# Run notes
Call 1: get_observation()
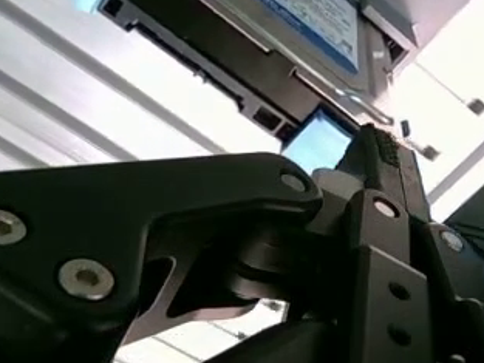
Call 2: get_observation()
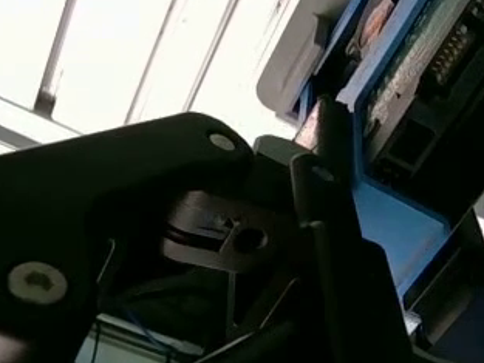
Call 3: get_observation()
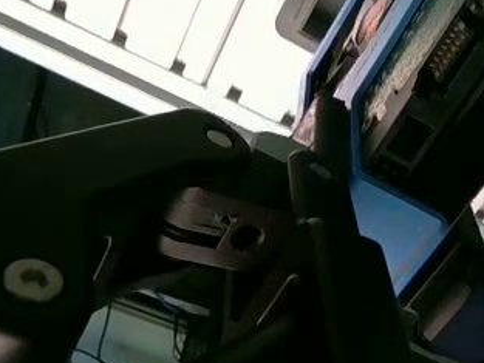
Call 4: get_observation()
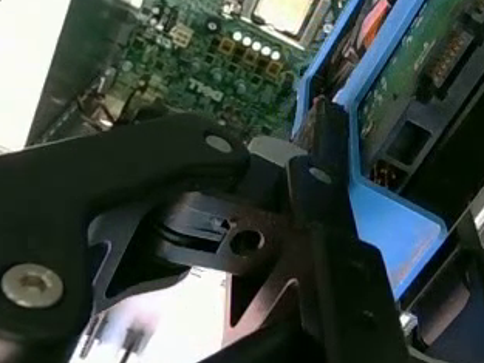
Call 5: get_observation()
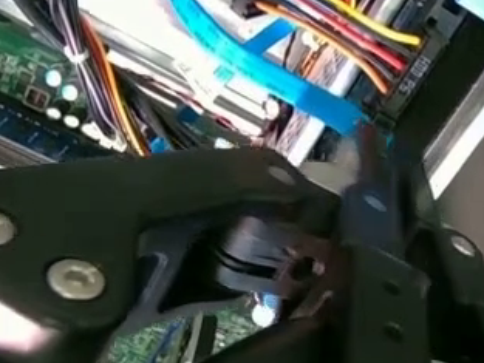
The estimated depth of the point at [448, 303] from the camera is 104 millimeters.
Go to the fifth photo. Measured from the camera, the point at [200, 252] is 109 millimeters away.
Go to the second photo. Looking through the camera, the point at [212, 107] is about 289 millimeters away.
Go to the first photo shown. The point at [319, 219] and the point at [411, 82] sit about 241 millimeters from each other.
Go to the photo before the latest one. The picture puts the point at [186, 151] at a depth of 104 millimeters.
